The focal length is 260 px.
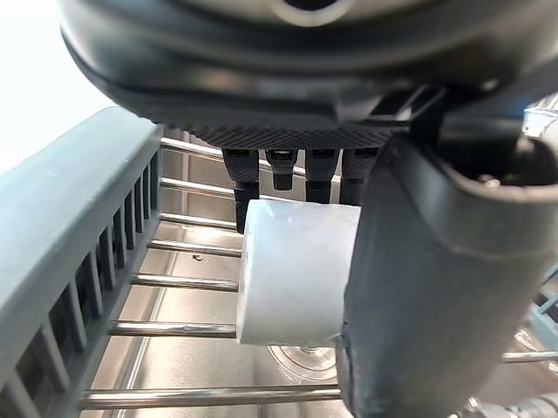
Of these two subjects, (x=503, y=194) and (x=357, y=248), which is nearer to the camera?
(x=503, y=194)

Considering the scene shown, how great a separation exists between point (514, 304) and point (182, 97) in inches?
2.85

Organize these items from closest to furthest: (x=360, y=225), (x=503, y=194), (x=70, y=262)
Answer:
1. (x=503, y=194)
2. (x=360, y=225)
3. (x=70, y=262)

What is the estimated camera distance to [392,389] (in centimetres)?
6.1

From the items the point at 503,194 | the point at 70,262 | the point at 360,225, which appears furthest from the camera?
the point at 70,262

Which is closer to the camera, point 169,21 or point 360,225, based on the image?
point 169,21

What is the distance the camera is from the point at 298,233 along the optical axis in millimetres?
108

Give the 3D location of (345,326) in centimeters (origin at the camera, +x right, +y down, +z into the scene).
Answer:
(1.4, 2.8, 6.9)

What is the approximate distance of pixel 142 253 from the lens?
0.161 metres

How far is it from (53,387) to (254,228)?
8.3 centimetres

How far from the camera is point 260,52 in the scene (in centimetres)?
4.1

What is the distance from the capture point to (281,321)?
100 millimetres

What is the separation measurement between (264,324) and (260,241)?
0.032m

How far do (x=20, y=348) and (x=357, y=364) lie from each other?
0.285ft

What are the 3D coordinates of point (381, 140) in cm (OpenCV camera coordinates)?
(2.3, -2.1, 6.6)

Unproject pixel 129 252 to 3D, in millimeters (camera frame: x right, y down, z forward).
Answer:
(-92, 18, 147)

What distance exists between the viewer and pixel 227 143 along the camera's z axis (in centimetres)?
7.5

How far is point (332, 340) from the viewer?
0.106 meters

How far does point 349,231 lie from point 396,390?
60mm

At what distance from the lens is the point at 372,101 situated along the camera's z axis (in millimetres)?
48

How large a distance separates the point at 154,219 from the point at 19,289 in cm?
11.7

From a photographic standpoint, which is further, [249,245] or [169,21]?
[249,245]

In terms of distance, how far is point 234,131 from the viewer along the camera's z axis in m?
0.063
